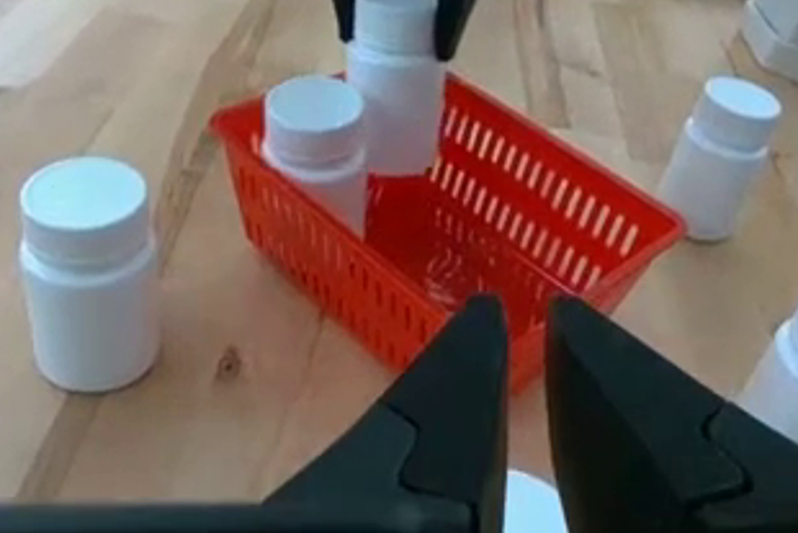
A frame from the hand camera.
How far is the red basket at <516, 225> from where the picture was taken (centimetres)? 35.8cm
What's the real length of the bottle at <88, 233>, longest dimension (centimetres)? 7.7cm
